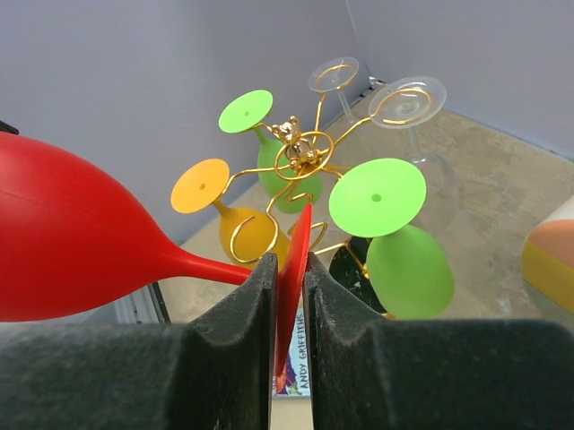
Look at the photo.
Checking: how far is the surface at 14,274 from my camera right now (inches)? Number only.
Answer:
5.0
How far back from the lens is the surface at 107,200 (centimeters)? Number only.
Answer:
14.3
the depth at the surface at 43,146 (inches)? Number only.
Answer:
5.7
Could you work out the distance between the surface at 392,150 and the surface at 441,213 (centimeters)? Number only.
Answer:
25.7
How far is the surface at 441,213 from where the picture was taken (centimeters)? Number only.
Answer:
49.2
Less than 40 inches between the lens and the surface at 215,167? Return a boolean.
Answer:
true
